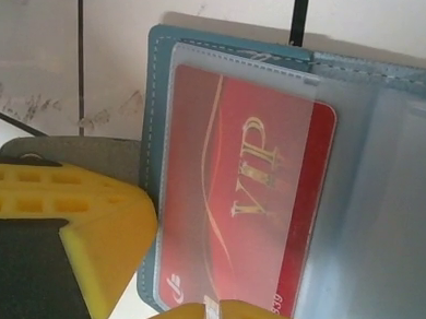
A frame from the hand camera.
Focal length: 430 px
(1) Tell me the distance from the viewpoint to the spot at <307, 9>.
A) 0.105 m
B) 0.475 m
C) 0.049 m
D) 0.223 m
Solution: A) 0.105 m
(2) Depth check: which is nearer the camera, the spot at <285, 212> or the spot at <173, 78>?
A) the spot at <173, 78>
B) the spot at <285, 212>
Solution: B) the spot at <285, 212>
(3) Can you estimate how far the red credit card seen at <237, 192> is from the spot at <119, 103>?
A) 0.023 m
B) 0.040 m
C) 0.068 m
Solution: C) 0.068 m
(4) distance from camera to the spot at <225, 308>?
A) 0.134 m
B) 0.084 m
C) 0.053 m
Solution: B) 0.084 m
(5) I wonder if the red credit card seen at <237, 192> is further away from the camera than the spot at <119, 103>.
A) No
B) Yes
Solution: A) No
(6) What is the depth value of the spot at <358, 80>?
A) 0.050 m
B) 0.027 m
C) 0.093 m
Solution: C) 0.093 m
